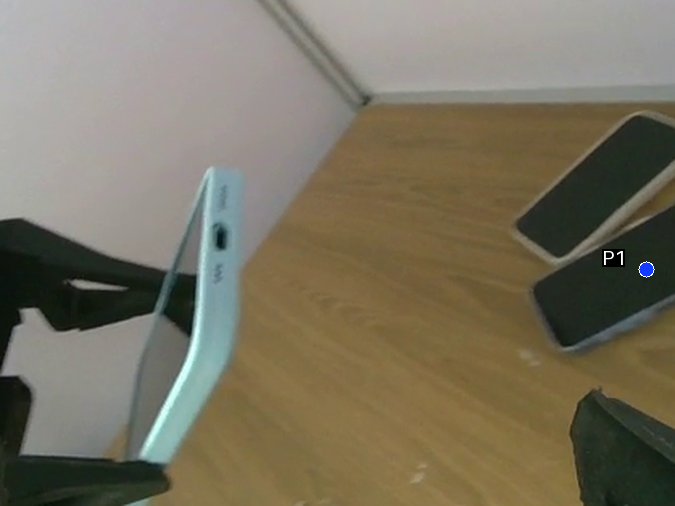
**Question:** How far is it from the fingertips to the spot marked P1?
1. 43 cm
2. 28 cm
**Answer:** 1

